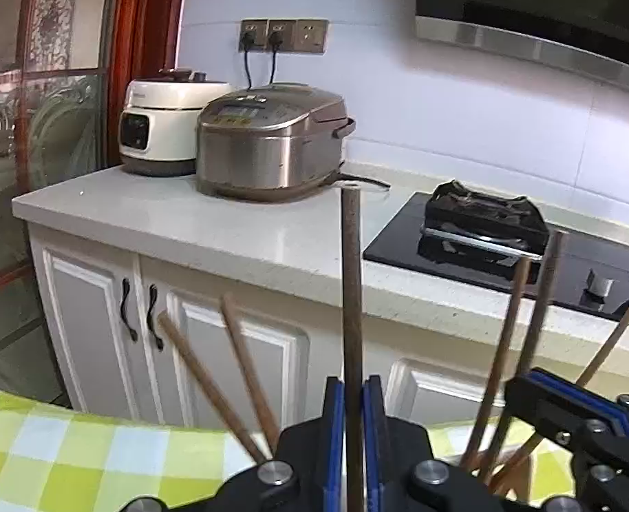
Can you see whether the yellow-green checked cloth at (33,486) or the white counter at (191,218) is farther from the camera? the white counter
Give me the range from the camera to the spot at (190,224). 66.3 cm
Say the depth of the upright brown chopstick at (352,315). 12.6 cm
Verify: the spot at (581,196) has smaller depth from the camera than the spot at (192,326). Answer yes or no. no
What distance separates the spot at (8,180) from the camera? 88.2 cm
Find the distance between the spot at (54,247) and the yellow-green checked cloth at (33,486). 61.3 cm
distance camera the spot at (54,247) 77.2 cm
